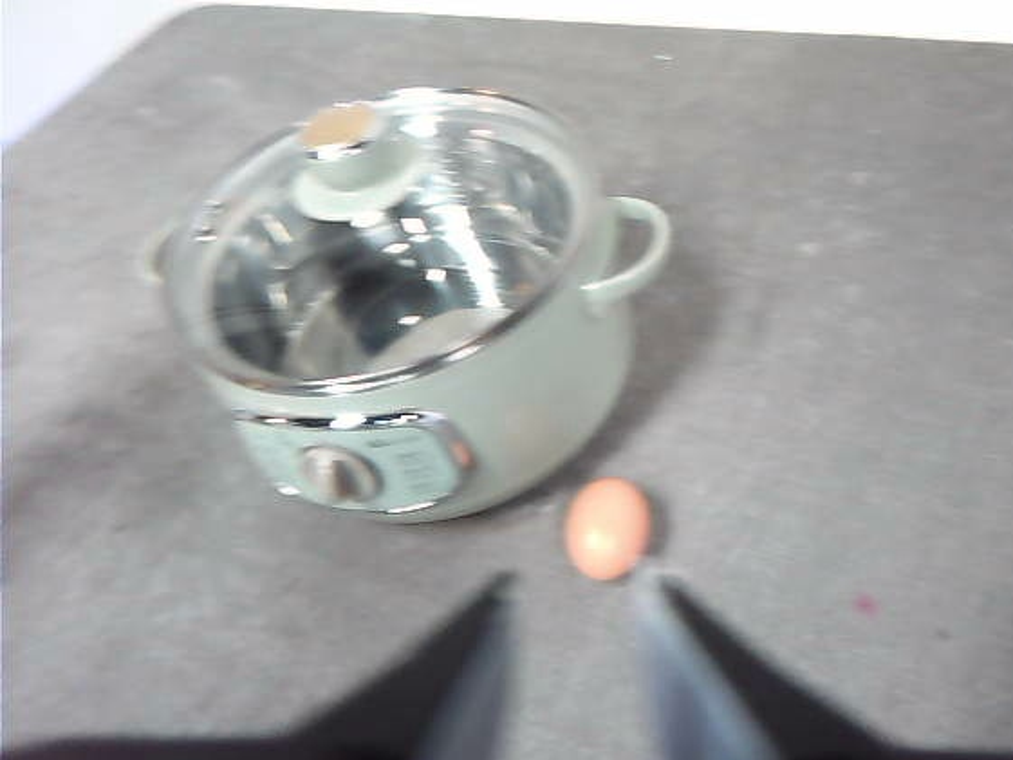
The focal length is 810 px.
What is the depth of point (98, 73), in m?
0.905
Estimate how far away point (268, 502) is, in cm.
50.9
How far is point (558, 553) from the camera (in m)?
0.456
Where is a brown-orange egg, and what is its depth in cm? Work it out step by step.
Position in the image: (607, 519)
Edge pixels: (608, 479), (608, 578)
Size in pixels = 578 − 479 = 99 px
True size ≈ 5.3 cm
Depth = focal length × true size ÷ size in pixels = 810 × 5.3 ÷ 99 = 43.4 cm
